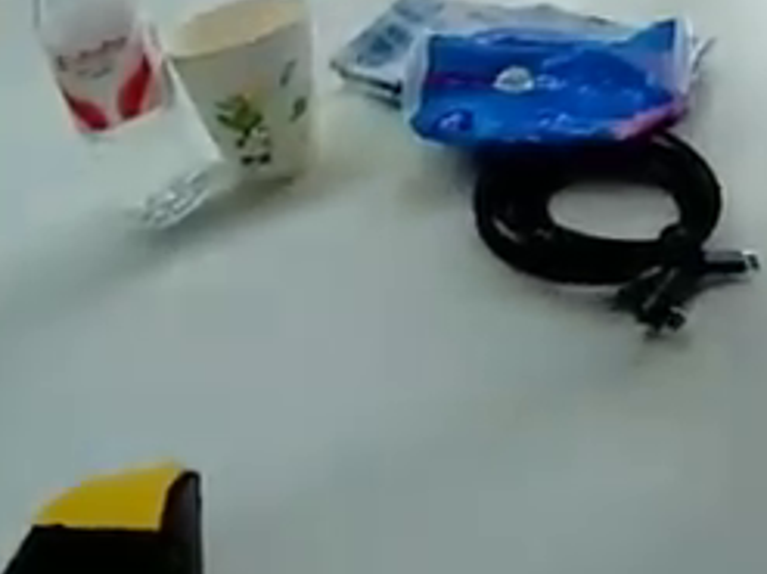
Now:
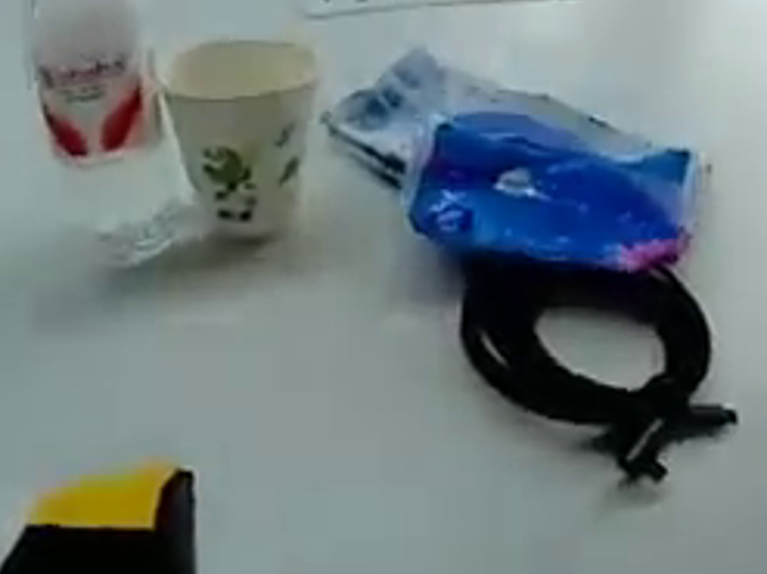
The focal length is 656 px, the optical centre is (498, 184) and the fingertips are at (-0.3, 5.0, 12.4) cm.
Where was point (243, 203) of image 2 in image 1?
[260, 146]
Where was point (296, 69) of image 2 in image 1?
[284, 12]
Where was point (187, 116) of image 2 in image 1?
[195, 76]
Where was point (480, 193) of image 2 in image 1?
[480, 95]
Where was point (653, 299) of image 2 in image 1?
[661, 163]
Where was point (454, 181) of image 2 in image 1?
[454, 88]
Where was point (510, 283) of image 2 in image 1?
[520, 171]
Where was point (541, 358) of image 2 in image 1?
[555, 231]
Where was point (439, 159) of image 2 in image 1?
[436, 71]
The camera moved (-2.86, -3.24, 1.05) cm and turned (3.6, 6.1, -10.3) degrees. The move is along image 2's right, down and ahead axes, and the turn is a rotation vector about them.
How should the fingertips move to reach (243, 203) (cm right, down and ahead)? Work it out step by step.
In image 1: (260, 146)
Lens distortion: too large to triangulate
Estimated depth ≈ 28.3 cm
Right of the camera ≈ -11.6 cm
Down from the camera ≈ 0.8 cm
From the fingertips = (right, down, depth) - fingertips = (-11.6, 0.8, 28.3) - (-0.3, 5.0, 12.4) = (-11.3, -4.2, 15.9) cm
Between the fingers? no
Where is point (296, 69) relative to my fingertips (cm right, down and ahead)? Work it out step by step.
In image 1: (284, 12)
Lens distortion: too large to triangulate
Estimated depth ≈ 29.9 cm
Right of the camera ≈ -9.6 cm
Down from the camera ≈ -5.5 cm
From the fingertips = (right, down, depth) - fingertips = (-9.6, -5.5, 29.9) - (-0.3, 5.0, 12.4) = (-9.3, -10.5, 17.5) cm
Between the fingers? no
